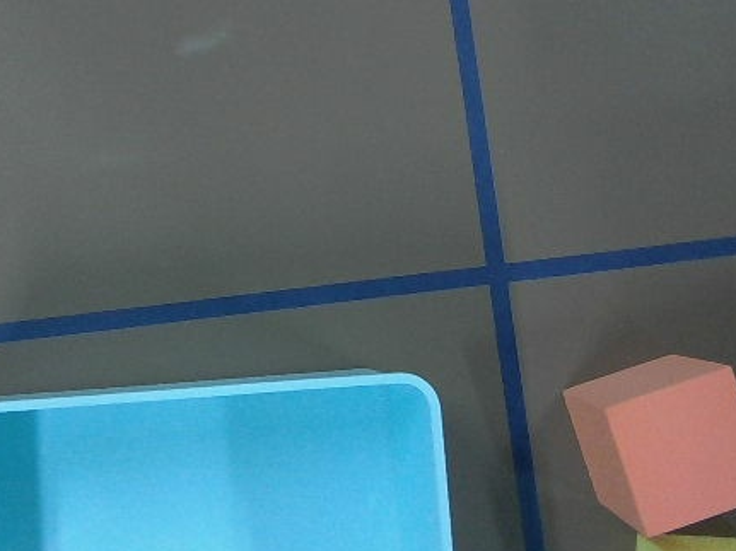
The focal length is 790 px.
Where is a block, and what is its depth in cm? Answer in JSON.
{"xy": [670, 447], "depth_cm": 35.7}
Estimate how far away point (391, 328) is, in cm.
41.6
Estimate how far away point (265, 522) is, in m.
0.403
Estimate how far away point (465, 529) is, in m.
0.408
